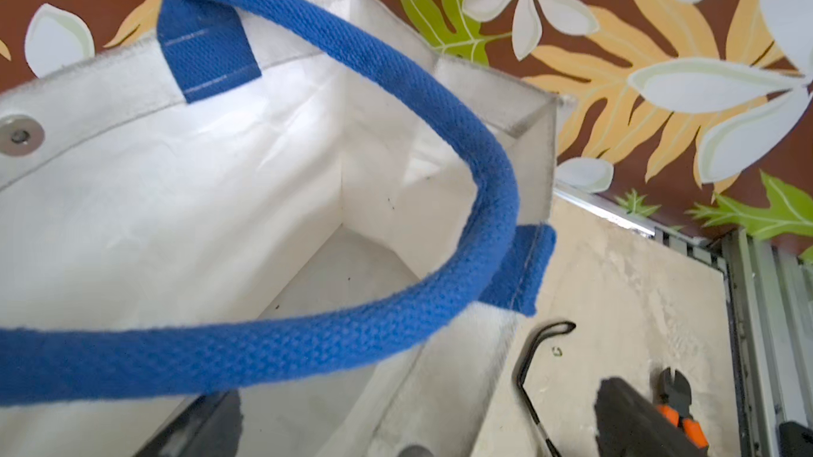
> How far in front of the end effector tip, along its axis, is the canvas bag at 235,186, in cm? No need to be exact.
15 cm
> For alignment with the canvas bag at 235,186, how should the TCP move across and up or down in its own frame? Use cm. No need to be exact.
left by 11 cm, then down by 2 cm
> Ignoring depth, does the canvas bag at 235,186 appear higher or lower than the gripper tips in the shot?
higher
